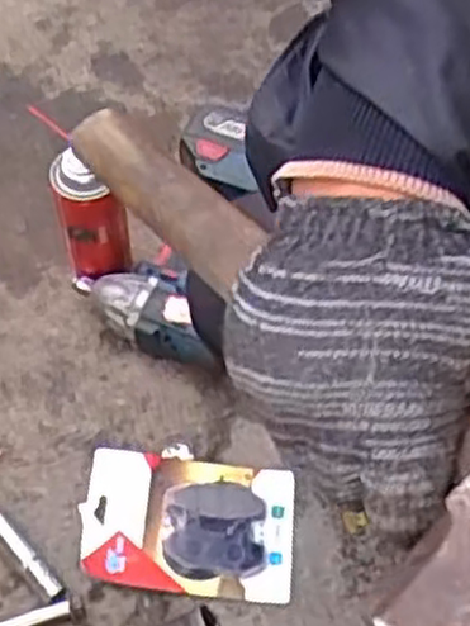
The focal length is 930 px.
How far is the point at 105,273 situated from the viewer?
2.723ft

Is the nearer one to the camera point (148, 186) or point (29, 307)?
point (148, 186)

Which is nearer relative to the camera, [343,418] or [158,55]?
[343,418]

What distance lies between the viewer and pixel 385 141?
0.321 metres

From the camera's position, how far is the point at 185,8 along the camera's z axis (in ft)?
3.501

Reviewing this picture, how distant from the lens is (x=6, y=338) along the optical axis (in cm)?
84.2

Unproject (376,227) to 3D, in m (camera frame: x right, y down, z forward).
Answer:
(0.047, -0.029, 0.310)

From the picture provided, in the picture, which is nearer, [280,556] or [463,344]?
[463,344]

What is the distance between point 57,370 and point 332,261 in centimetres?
55.8

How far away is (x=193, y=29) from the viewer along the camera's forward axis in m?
1.059

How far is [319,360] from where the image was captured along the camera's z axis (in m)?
0.297

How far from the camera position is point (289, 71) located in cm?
41.2

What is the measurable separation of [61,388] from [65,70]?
1.265ft

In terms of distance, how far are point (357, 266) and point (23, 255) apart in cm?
63.7

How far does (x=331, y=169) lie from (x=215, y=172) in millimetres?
543

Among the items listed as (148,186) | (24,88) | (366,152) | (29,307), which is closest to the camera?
(366,152)

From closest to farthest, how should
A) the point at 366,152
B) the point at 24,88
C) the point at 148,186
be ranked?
the point at 366,152
the point at 148,186
the point at 24,88

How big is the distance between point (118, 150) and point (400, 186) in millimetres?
202

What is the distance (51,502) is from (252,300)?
0.492 m

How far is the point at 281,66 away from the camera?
411 mm

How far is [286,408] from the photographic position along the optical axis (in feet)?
1.026

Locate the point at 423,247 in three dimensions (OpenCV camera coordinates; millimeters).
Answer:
(62, -22, 309)

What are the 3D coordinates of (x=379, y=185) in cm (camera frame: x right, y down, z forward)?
(4.9, -4.4, 31.7)
